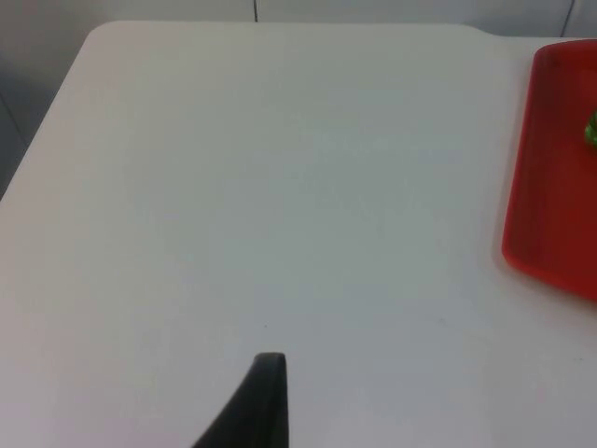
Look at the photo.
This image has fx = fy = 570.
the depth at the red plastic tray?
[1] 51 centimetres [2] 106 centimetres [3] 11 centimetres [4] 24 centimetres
[1] 51 centimetres

